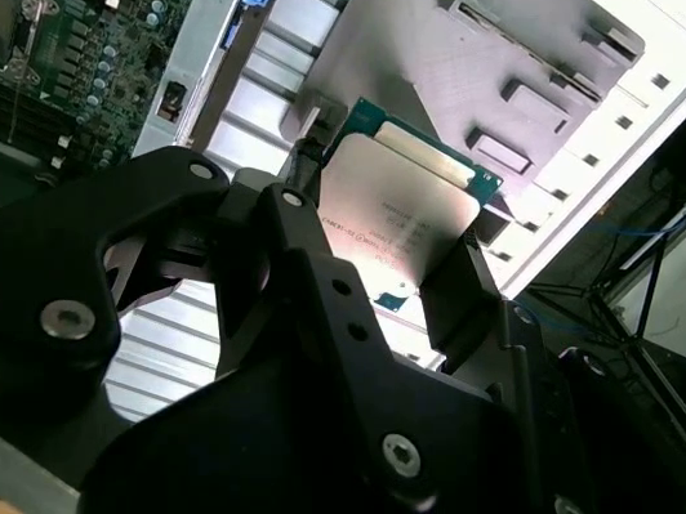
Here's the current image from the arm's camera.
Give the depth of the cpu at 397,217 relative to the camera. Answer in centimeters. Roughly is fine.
15 cm.

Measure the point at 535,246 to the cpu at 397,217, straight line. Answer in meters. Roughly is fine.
0.39 m.

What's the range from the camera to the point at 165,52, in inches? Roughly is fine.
14 in.

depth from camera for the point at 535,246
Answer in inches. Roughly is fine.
20 in.

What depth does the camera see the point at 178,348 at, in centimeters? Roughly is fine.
56 cm.

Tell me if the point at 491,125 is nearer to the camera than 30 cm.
No.

